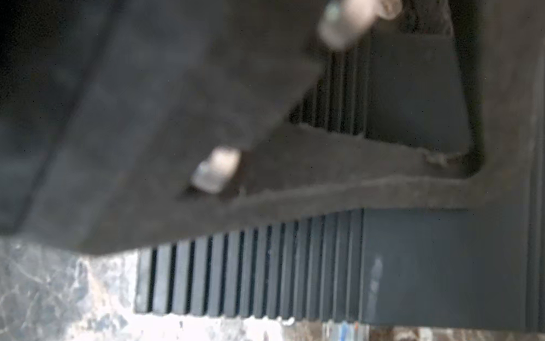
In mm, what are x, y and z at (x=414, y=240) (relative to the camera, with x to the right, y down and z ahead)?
(32, 15, 78)

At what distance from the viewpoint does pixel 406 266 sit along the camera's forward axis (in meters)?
0.08

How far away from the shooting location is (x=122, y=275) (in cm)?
11.7

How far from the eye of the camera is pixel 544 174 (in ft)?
0.25

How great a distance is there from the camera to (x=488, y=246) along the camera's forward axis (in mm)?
74

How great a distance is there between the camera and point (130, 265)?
0.12 metres

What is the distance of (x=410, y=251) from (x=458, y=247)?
0.01 metres

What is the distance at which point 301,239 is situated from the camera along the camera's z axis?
82mm

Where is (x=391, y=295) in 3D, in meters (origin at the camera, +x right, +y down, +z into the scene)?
(0.027, 0.026, 0.077)

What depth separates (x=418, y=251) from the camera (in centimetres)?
7.7

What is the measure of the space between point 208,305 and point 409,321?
0.04 meters

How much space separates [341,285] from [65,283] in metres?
0.09

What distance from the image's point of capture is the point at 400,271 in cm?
7.7

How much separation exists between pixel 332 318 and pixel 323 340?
0.095 ft

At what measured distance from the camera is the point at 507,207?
0.246ft

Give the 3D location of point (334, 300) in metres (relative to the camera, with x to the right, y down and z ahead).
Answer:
(0.014, 0.027, 0.079)

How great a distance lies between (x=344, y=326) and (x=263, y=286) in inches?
0.96
